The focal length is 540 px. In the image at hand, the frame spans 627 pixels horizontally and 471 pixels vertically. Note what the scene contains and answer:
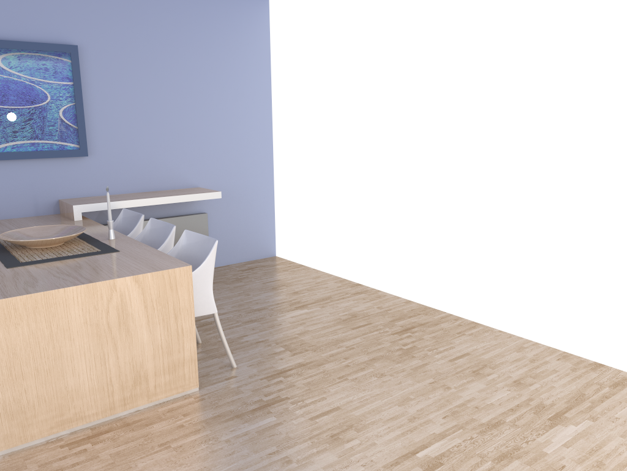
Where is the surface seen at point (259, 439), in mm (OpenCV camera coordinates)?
(-251, 954, 2545)

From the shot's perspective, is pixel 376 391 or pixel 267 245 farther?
pixel 267 245

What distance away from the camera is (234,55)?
5385 millimetres

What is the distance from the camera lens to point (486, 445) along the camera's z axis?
8.12 feet

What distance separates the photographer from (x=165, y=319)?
2834 millimetres

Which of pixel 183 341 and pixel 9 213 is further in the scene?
pixel 9 213

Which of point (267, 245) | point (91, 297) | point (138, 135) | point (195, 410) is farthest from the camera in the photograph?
point (267, 245)

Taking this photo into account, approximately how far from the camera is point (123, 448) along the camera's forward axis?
2.49 meters

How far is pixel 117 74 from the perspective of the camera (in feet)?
15.5

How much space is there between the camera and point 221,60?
532 cm

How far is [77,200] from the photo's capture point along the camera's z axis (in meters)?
4.55

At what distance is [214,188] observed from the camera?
18.0ft

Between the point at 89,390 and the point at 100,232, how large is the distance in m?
1.45

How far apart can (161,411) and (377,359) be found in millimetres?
1328

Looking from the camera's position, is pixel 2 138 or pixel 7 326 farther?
pixel 2 138

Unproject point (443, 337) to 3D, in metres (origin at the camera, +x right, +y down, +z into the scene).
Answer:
(0.89, 0.70, 3.72)

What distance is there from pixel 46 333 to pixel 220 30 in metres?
3.70

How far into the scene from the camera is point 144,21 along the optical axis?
4808 mm

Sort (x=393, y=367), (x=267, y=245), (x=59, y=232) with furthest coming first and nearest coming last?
1. (x=267, y=245)
2. (x=59, y=232)
3. (x=393, y=367)

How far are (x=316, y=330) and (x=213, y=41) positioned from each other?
3.04m

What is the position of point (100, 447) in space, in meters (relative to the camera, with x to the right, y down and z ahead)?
(-0.98, 0.97, 2.50)

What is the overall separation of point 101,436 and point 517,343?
258cm

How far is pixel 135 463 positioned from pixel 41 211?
2890 mm
